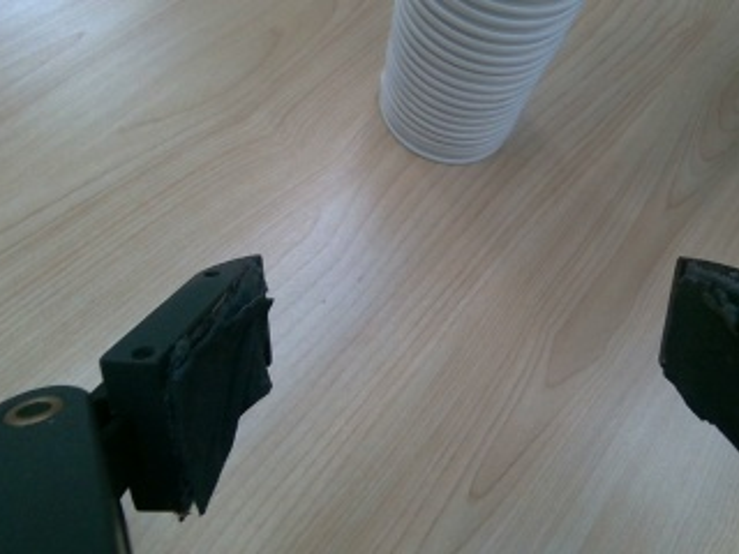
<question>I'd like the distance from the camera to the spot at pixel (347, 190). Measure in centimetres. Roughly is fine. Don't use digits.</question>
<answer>twenty-four centimetres</answer>
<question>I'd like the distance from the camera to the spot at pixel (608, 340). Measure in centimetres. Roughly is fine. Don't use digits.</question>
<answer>twenty-three centimetres</answer>
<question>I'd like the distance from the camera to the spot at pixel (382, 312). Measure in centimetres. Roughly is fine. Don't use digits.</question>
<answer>twenty-two centimetres</answer>
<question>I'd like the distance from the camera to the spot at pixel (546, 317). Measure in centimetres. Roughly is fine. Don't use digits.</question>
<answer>twenty-three centimetres</answer>
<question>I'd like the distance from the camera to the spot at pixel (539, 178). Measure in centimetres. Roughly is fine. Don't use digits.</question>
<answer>twenty-six centimetres</answer>
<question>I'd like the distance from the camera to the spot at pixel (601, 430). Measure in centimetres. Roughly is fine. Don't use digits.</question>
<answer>twenty-one centimetres</answer>
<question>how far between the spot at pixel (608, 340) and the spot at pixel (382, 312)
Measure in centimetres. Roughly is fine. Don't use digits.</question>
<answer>eleven centimetres</answer>
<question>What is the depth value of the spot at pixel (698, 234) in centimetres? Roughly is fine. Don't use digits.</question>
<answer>twenty-five centimetres</answer>
